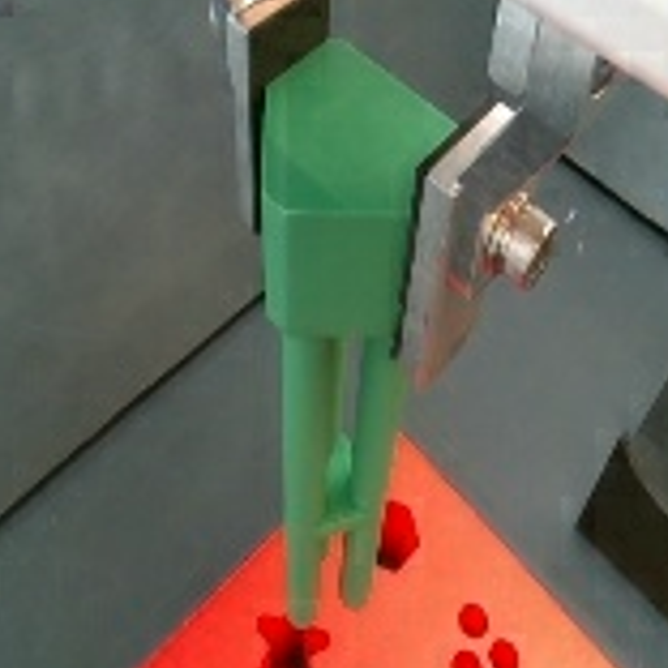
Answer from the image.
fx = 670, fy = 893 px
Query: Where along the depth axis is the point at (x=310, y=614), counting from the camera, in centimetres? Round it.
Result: 22 centimetres
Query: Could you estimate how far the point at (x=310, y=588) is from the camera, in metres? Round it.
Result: 0.21 metres
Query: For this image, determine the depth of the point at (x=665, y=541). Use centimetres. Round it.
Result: 37 centimetres
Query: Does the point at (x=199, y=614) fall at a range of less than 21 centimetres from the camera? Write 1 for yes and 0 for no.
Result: 0
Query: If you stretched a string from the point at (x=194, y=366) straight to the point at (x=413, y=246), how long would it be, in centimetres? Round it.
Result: 37 centimetres
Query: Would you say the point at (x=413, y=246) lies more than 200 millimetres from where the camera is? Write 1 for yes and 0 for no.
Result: 0
